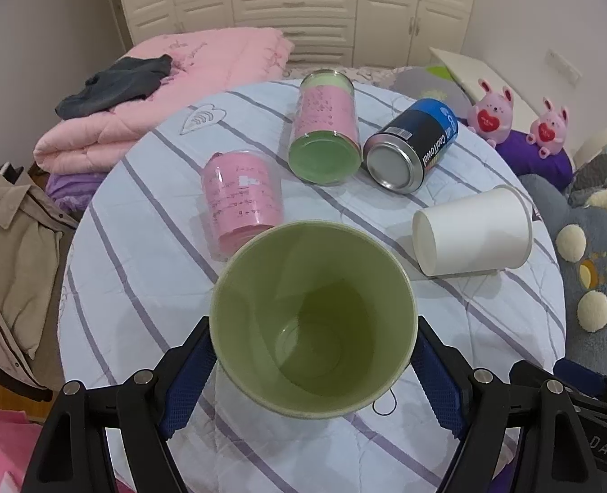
<question>From this vantage point, how far off is point (243, 345)?</question>
<answer>~4.6 inches</answer>
<question>So how far away from us is the folded pink blanket near (159, 98) in this picture?</question>
<answer>~26.9 inches</answer>
<question>point (144, 49) vs point (472, 432), which is further away</question>
<answer>point (144, 49)</answer>
<question>Depth to point (397, 232), please.</question>
<answer>~9.2 inches</answer>
<question>Is the distance from the camera to point (156, 304) greater than the distance to point (469, 53)?</question>
<answer>nope</answer>
<question>Estimate the distance between the camera and point (150, 391).</question>
<answer>~2.6 inches</answer>
<question>Next, the distance between the folded pink blanket near (159, 98) and point (156, 304).</question>
<answer>~30.2 inches</answer>
